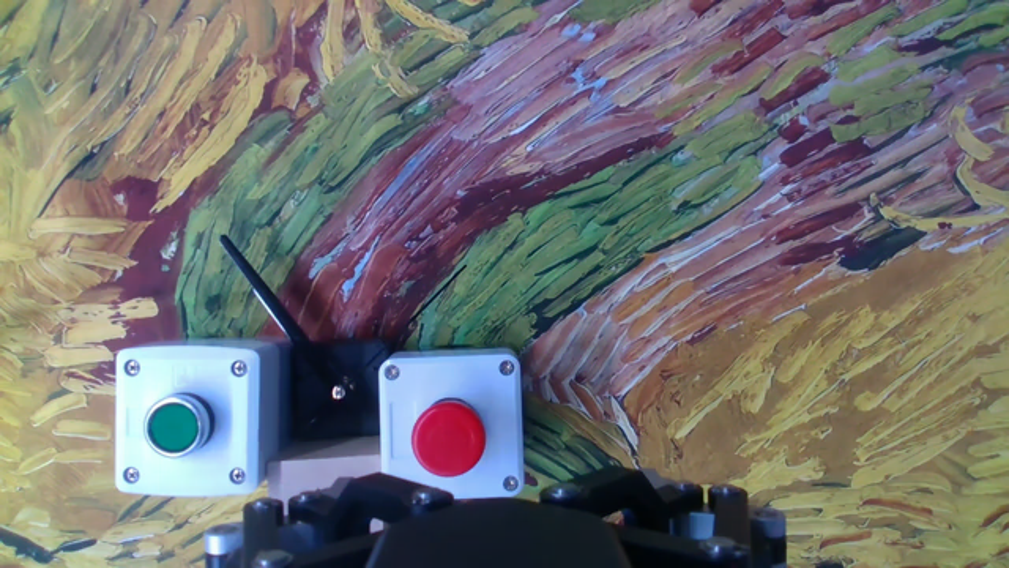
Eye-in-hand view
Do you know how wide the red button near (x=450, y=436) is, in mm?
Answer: 33 millimeters
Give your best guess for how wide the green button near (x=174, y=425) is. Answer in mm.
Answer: 23 millimeters
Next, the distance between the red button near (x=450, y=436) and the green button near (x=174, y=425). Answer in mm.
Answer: 132 millimeters
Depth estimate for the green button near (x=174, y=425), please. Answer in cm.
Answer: 33.8 centimeters
